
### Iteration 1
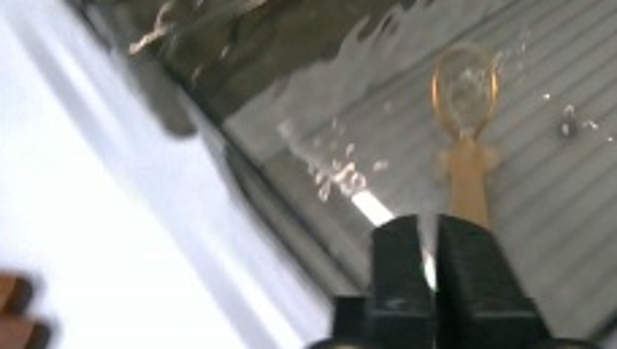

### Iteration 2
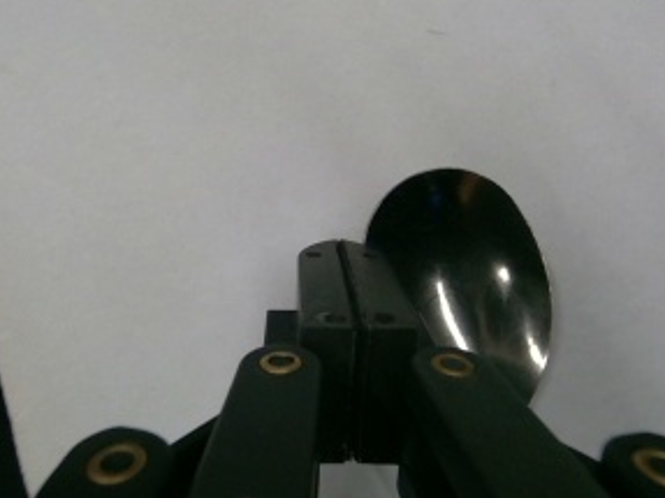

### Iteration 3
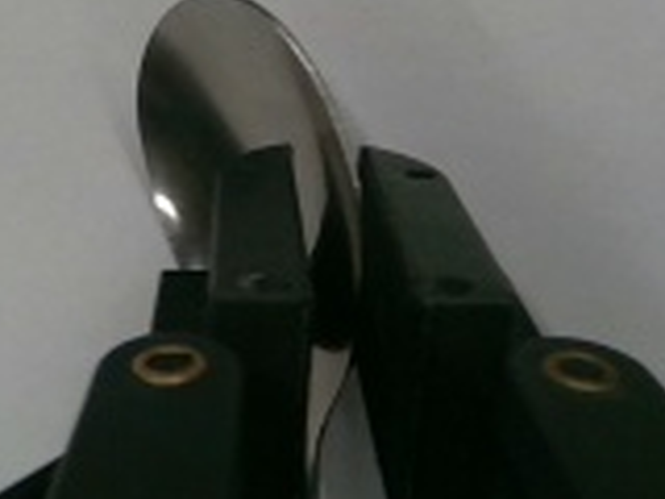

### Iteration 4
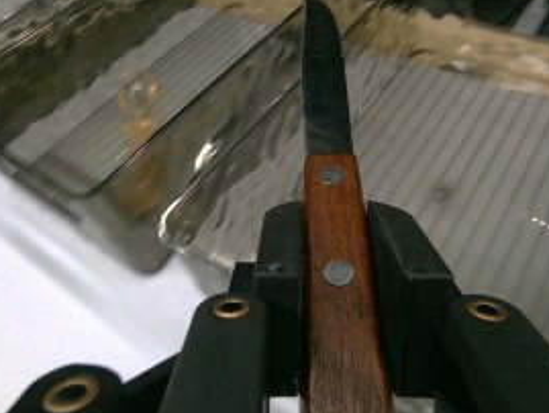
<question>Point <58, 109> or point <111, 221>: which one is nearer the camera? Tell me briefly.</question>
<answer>The nearer one is point <111, 221>.</answer>
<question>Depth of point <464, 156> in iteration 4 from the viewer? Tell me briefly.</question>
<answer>Roughly 273 mm from the viewpoint.</answer>
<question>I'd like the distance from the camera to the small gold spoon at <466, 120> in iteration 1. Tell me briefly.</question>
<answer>It's roughly 254 mm from the lens.</answer>
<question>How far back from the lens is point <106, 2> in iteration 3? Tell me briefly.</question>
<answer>Maybe 129 mm.</answer>
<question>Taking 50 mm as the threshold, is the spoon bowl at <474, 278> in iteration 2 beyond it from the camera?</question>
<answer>yes</answer>
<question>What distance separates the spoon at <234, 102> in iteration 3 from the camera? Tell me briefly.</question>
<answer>Its depth is about 105 mm.</answer>
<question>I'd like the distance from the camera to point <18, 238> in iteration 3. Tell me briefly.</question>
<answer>Depth: 116 mm.</answer>
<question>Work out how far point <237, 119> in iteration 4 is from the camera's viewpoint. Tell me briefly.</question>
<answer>The camera is 259 mm from point <237, 119> in iteration 4.</answer>
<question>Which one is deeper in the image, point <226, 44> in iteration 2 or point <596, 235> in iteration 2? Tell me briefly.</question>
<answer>Point <226, 44> in iteration 2 is the more distant one.</answer>
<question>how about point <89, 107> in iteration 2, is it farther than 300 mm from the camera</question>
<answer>no</answer>
